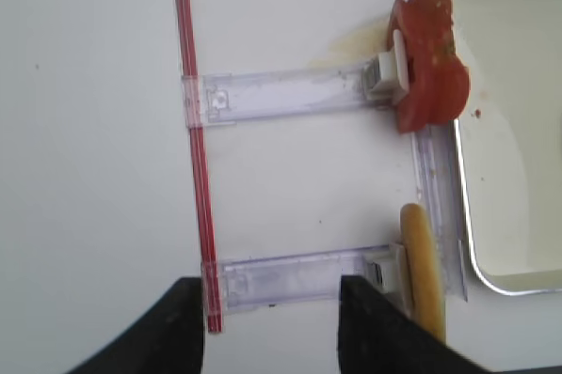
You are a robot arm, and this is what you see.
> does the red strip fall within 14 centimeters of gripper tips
Nope.
